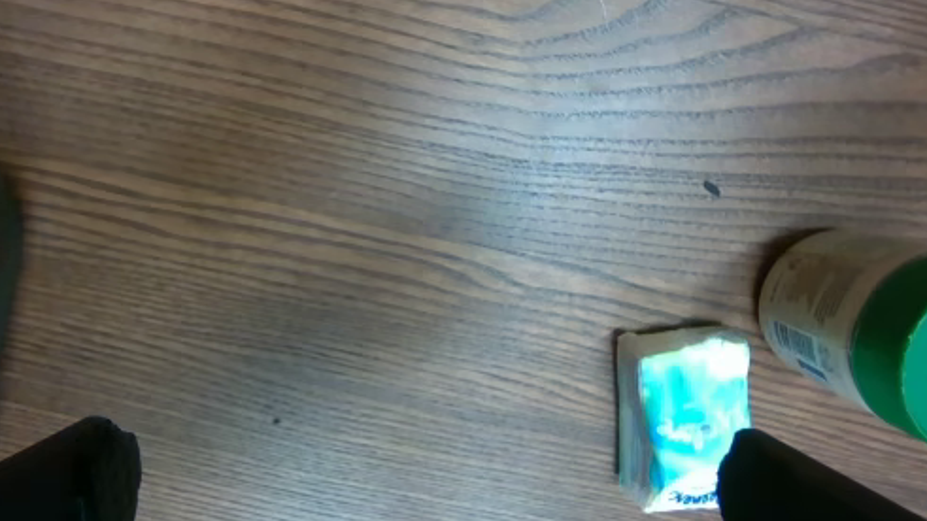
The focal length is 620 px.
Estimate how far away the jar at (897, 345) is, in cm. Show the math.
Physical size ≈ 6.2 cm
Opposite edges: (883, 420), (917, 244)
Apparent size = √((917 − 883)² + (420 − 244)²) = 179 px
Depth = focal length × physical size / apparent size = 620 × 6.2 / 179 = 21.5 cm
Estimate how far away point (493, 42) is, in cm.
25.6
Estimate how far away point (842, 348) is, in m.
0.21
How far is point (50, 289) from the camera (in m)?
0.27
